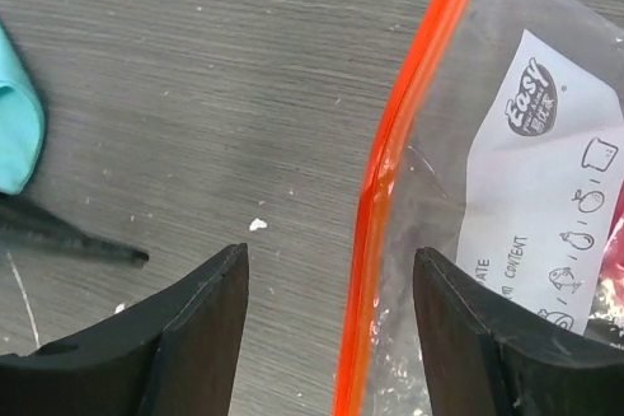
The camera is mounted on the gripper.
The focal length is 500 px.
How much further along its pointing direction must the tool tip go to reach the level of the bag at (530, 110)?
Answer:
The fingertips would come level with the bag at (530, 110) after a forward move of 5.7 cm.
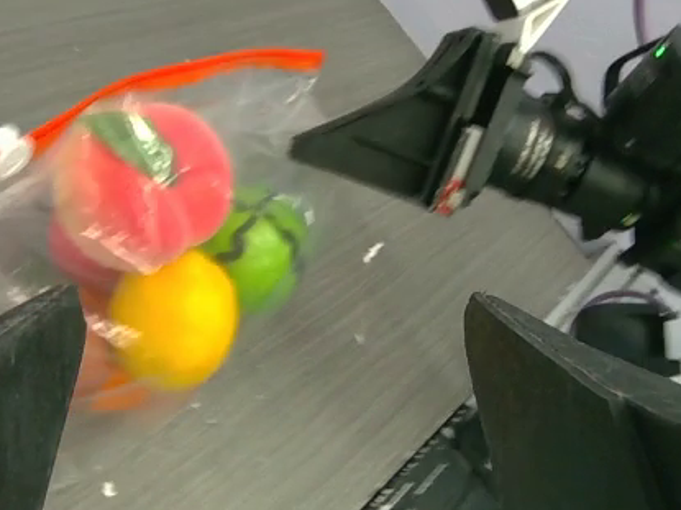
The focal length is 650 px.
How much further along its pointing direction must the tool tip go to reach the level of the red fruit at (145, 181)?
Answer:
The fingertips would come level with the red fruit at (145, 181) after a forward move of 11.0 cm.
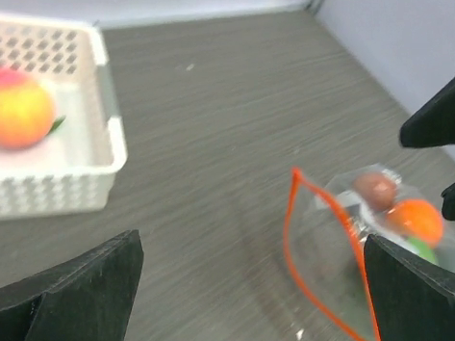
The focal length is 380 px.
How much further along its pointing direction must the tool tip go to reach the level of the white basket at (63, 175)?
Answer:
The fingertips would come level with the white basket at (63, 175) after a forward move of 13.7 cm.
